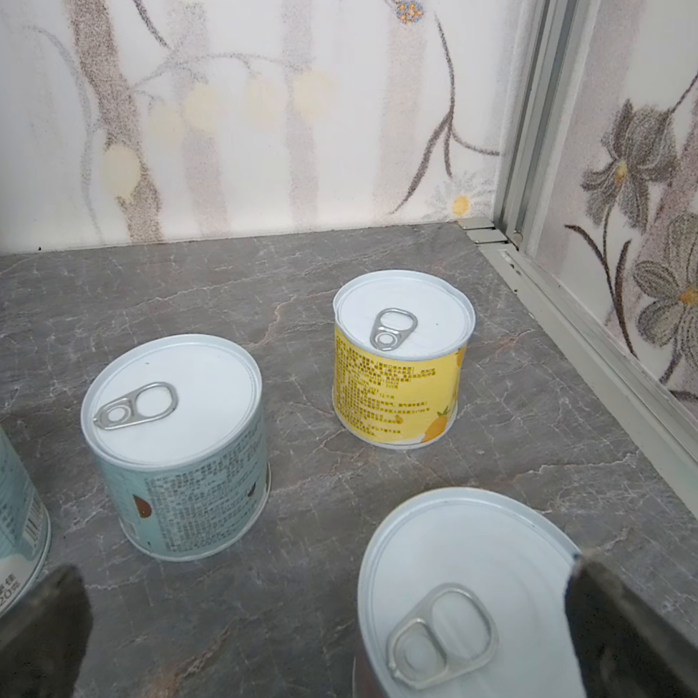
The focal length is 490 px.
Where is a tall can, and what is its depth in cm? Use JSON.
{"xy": [172, 421], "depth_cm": 20.0}
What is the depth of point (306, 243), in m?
0.45
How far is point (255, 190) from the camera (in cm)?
48.8
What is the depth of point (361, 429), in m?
0.27
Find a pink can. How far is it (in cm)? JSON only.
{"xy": [468, 689], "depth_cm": 12.9}
